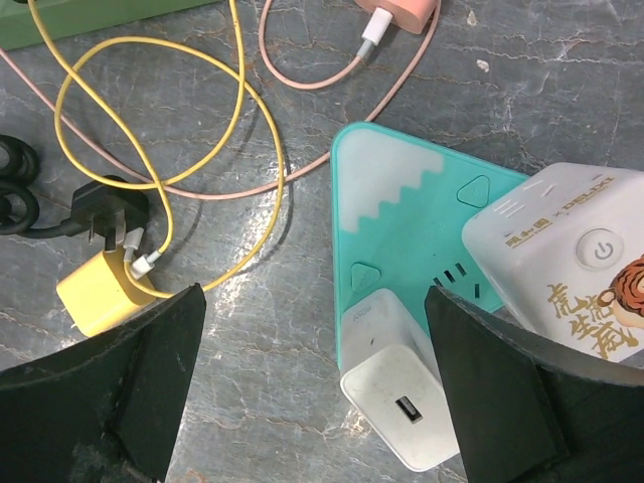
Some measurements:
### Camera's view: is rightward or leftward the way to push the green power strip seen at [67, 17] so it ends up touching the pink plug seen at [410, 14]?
rightward

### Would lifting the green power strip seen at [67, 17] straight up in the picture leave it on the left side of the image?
yes

